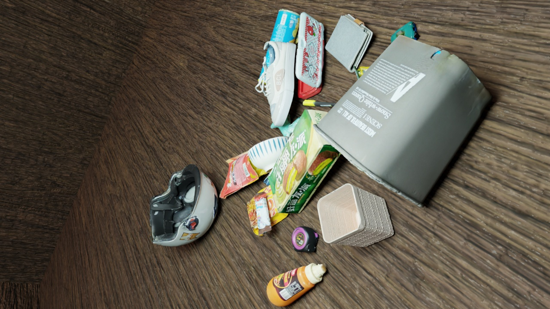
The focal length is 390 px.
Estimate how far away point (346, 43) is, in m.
0.935
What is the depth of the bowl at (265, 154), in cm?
101.1
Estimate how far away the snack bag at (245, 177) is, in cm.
115.1
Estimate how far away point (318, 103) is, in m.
0.982
